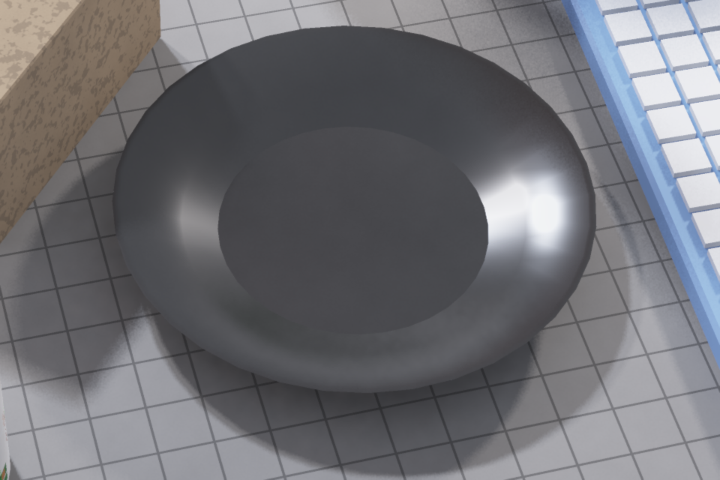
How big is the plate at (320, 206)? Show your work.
Real size ~ 19.1 cm
Endpoints: (112, 196), (595, 221)
Size in the image = sqrt((595 - 112)**2 + (221 - 196)**2) = 484 px
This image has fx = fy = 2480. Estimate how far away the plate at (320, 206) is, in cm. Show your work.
Distance = focal length * real size / size in the image = 2480 * 19.1 / 484 = 97.9 cm
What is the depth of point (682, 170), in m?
1.005
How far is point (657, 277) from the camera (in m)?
0.991
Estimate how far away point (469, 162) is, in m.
1.018
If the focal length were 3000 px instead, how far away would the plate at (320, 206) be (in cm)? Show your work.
Distance = focal length * real size / size in the image = 3000 * 19.1 / 484 = 118.4 cm
